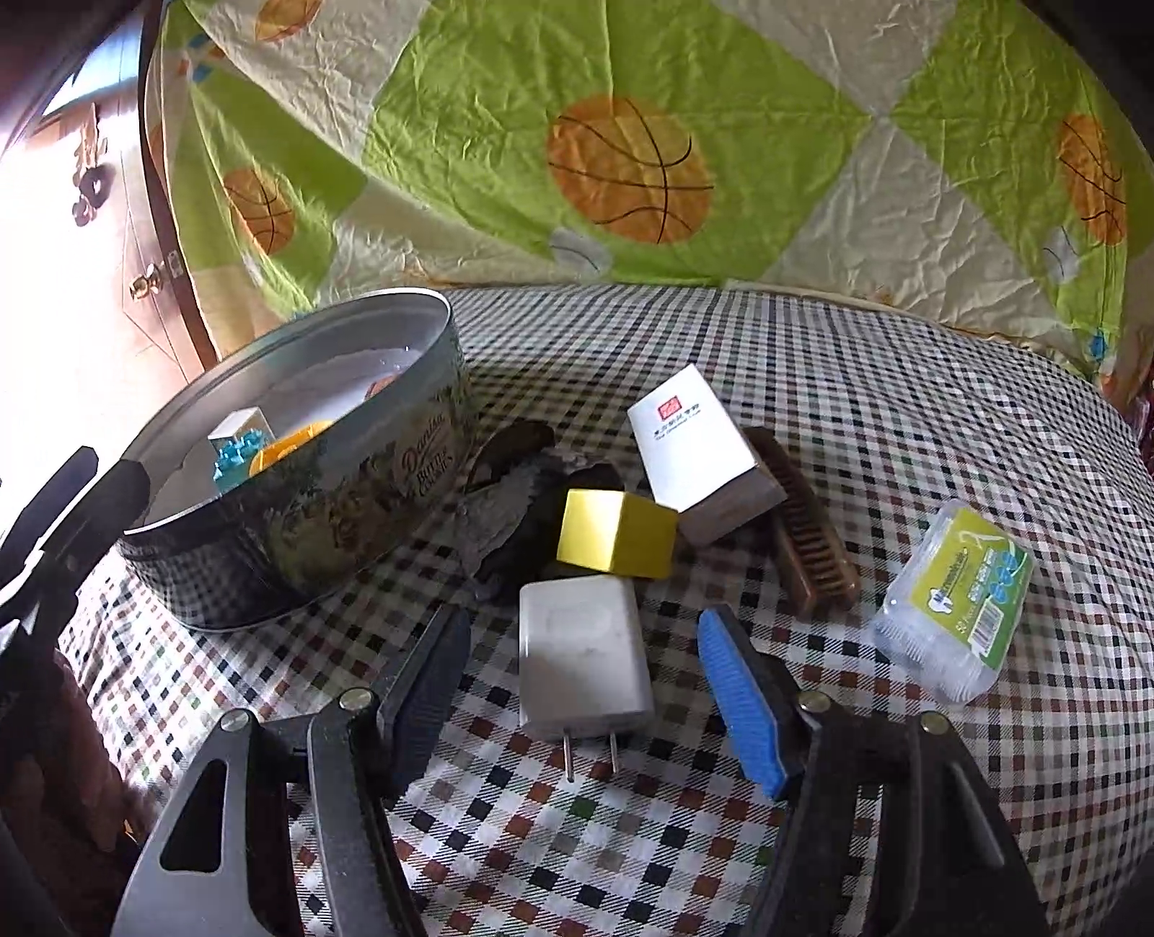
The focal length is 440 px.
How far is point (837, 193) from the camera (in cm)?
28.1
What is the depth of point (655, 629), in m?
0.144
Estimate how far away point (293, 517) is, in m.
0.138
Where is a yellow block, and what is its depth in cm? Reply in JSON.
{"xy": [611, 532], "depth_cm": 13.4}
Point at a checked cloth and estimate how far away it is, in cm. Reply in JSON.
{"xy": [899, 414], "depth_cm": 21.9}
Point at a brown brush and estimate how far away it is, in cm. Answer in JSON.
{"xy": [815, 567], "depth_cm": 13.8}
